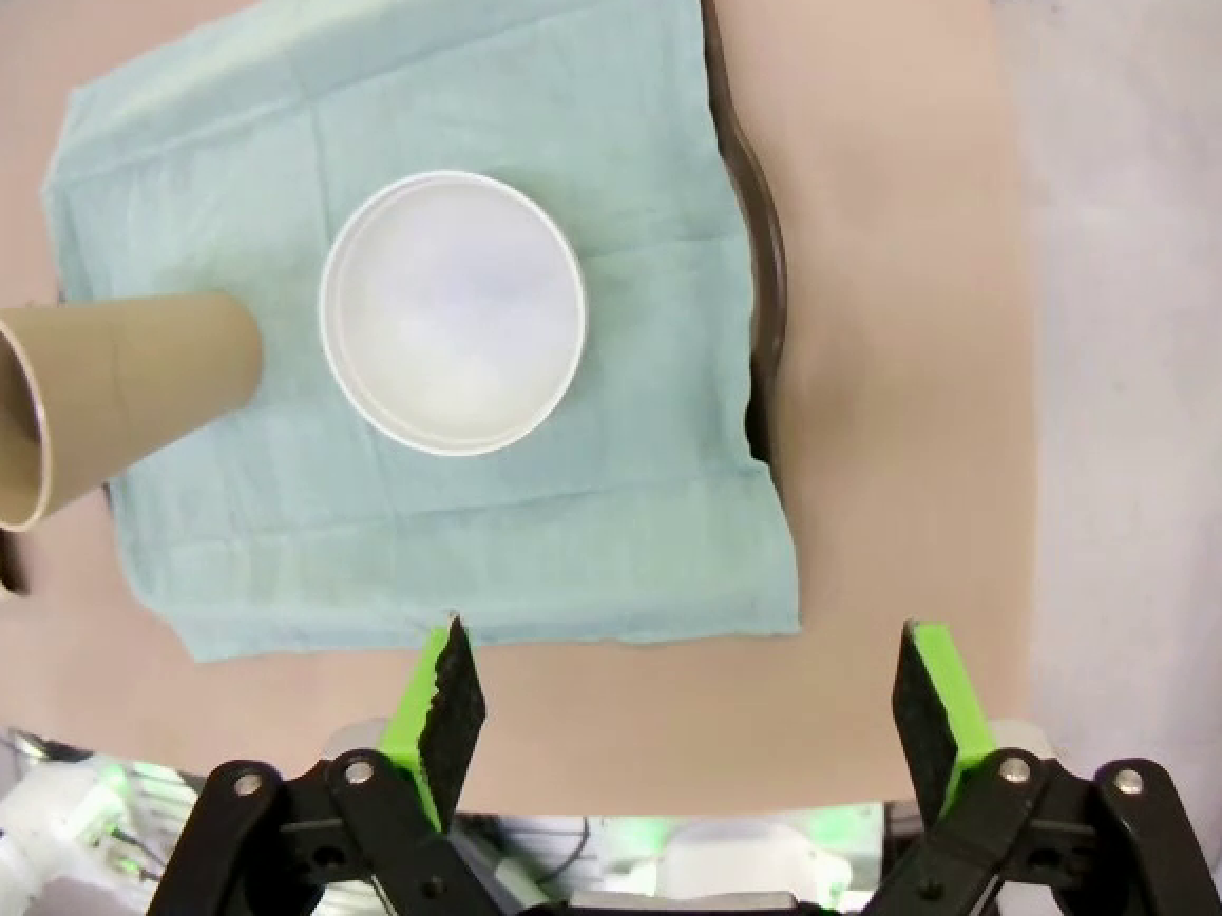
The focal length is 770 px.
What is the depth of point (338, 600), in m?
0.376
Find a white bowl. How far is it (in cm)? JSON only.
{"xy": [452, 311], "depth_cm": 33.1}
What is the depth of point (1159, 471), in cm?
121.8
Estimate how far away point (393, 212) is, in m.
0.303
